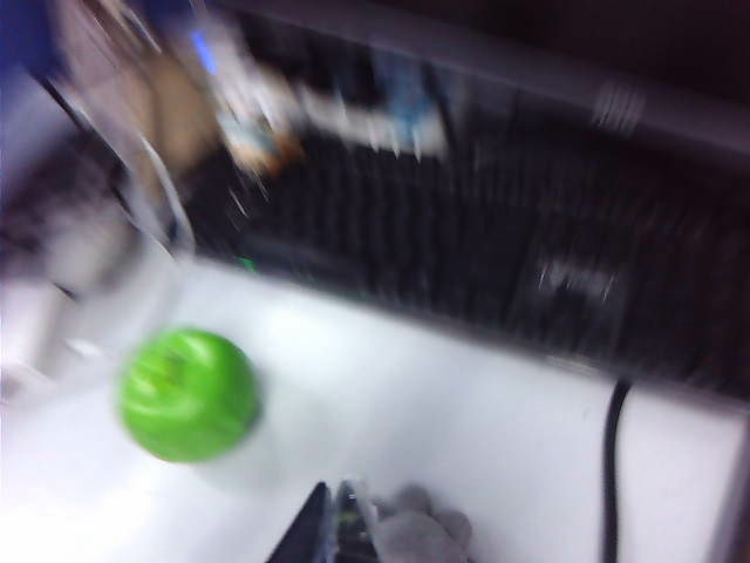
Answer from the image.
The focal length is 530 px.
Tell me the width of the apple @ x=188, y=394 in the real world. (in cm) Round it.
8
How far into the scene is the octopus @ x=418, y=537, counting from the camera in cm? Round it.
28
